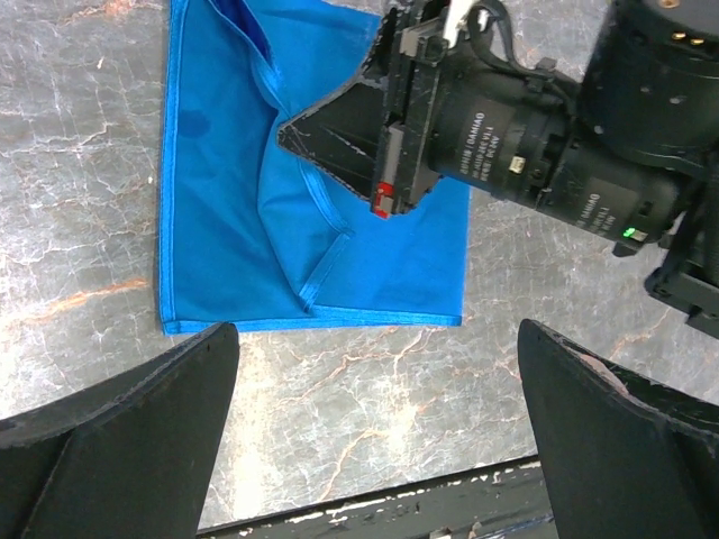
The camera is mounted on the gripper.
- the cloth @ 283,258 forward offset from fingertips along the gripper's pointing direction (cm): 14.7
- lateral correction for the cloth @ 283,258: left
